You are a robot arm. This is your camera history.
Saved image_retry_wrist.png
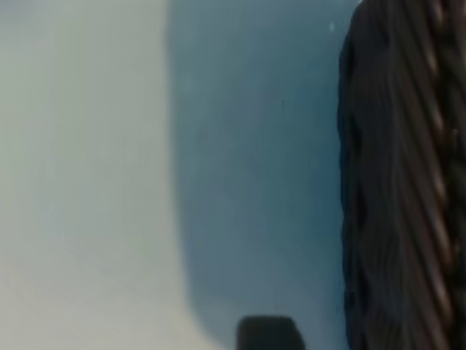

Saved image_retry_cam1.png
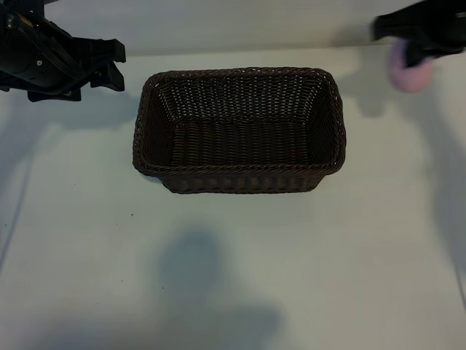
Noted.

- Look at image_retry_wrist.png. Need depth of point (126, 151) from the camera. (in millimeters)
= 235
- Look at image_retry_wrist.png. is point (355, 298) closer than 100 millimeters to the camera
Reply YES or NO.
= NO
